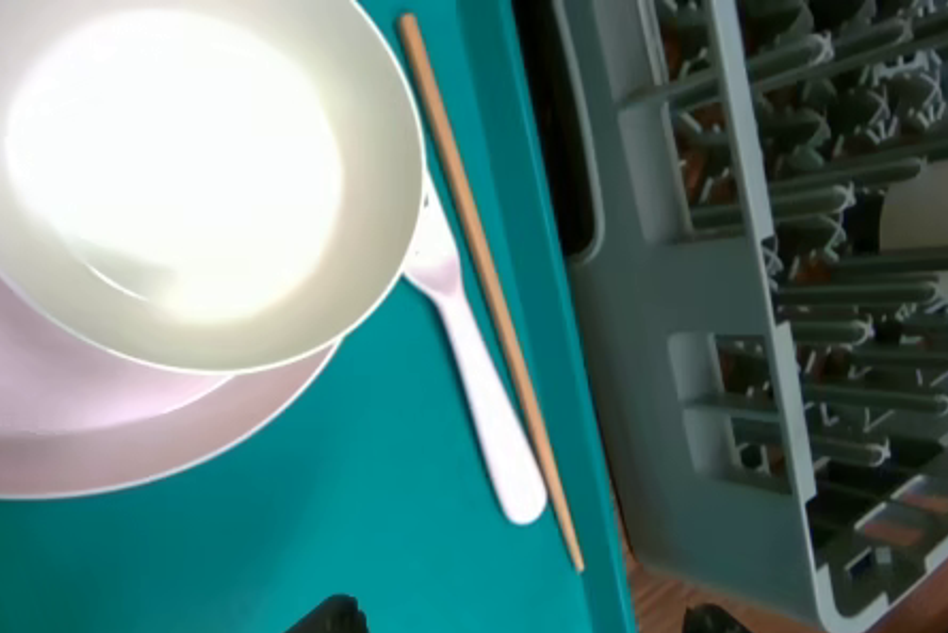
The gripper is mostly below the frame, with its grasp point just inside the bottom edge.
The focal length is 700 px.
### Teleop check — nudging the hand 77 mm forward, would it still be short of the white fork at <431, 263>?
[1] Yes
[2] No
1

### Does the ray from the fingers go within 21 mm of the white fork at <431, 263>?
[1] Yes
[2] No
2

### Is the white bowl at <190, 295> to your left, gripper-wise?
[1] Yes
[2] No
1

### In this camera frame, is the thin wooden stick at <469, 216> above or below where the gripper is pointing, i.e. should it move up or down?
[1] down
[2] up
2

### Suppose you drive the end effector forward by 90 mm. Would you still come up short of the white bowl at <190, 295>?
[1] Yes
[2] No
1

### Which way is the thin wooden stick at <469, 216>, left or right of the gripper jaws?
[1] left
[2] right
1

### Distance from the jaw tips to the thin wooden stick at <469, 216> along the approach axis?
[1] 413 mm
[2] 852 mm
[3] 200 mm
3

